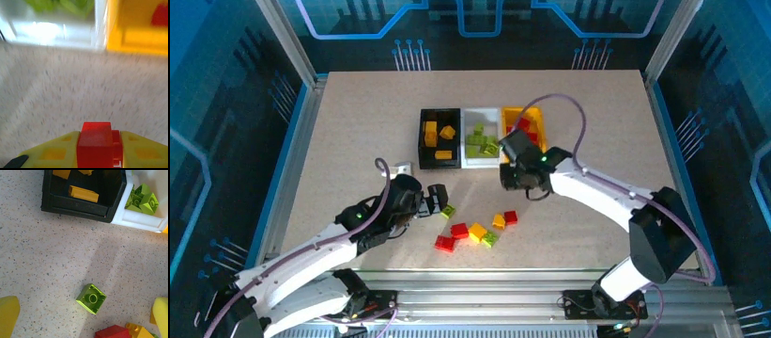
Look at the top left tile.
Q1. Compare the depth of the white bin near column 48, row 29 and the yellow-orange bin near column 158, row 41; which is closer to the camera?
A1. The yellow-orange bin, by the look of it.

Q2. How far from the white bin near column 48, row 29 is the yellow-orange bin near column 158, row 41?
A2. Approximately 11.4 cm.

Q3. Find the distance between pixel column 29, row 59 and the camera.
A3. It's 21.4 cm away.

